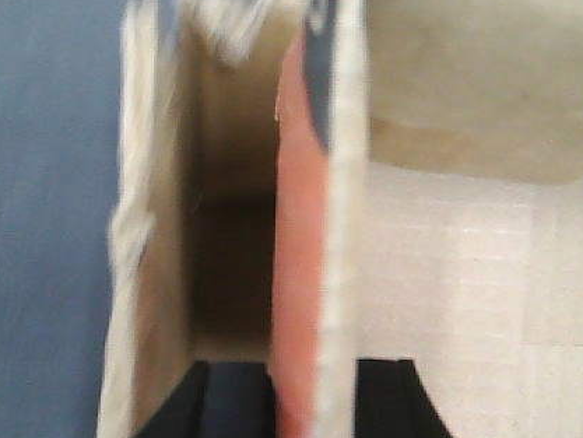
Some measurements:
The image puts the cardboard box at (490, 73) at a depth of 14 cm.
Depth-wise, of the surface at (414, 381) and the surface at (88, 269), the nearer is the surface at (414, 381).
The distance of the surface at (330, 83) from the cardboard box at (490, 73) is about 6 cm.
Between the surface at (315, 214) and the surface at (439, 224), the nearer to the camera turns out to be the surface at (315, 214).
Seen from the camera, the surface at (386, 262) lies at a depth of 28 cm.
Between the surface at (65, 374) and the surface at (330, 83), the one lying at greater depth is the surface at (65, 374).
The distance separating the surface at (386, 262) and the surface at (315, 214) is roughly 19 cm.
